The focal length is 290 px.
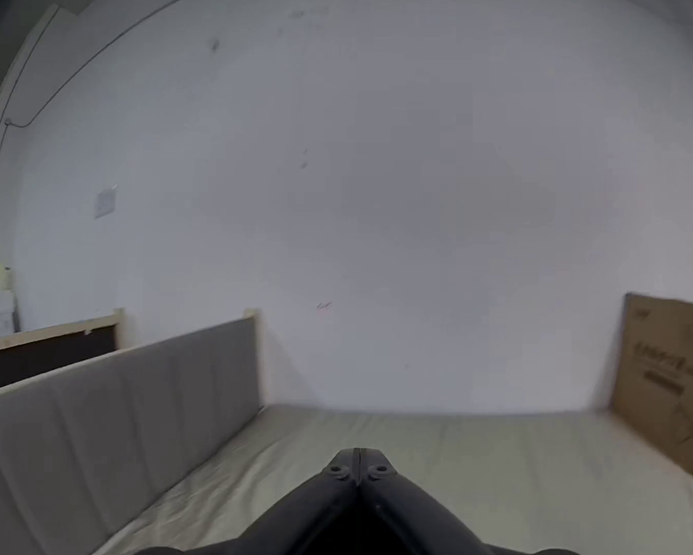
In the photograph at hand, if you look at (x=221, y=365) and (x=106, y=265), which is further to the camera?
(x=106, y=265)

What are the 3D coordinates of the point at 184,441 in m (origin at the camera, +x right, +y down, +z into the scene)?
(-0.429, 0.406, 0.599)

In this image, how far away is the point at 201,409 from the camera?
2.269 feet

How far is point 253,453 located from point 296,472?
16.6cm

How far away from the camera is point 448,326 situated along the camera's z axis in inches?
38.84

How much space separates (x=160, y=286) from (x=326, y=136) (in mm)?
1017

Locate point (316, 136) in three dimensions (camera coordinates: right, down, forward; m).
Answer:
(-0.121, -0.567, 1.093)

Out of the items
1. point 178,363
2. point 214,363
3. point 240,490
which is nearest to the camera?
point 240,490

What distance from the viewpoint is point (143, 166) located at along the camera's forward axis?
51.16 inches

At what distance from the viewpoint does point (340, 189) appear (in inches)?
42.26

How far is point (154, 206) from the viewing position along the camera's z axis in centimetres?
127.0

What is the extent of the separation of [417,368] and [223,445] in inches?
28.38

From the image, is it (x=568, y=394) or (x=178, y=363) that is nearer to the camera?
(x=178, y=363)

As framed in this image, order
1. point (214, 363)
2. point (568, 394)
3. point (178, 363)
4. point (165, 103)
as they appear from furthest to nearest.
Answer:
point (165, 103)
point (568, 394)
point (214, 363)
point (178, 363)

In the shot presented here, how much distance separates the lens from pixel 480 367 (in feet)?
3.138

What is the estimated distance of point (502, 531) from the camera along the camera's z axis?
37.4 centimetres

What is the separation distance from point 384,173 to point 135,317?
4.587 ft

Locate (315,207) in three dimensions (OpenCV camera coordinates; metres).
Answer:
(-0.118, -0.267, 1.092)

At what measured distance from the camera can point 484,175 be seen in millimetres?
961

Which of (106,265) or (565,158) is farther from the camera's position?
(106,265)

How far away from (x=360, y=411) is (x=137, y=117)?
80.24 inches

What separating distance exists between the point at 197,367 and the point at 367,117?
1048 millimetres

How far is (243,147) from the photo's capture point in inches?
45.65
